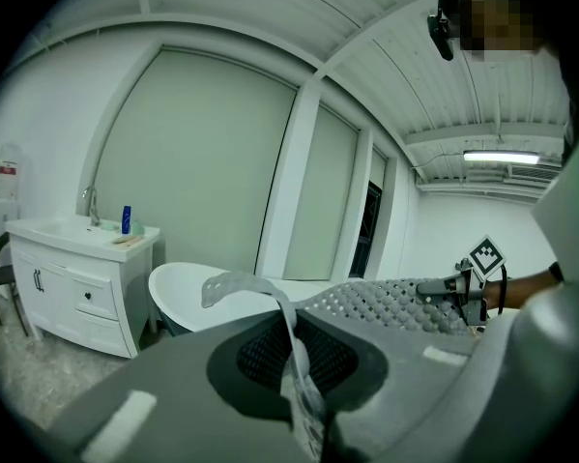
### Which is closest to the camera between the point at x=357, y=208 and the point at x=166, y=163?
the point at x=166, y=163

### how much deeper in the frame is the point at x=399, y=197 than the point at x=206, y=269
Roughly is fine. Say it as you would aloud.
one hundred twenty-four centimetres

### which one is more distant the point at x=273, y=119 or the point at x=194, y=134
the point at x=273, y=119

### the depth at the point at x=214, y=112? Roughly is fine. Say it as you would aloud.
ninety-six centimetres

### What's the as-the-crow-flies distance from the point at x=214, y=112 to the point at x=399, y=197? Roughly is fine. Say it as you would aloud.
two hundred eighty-three centimetres

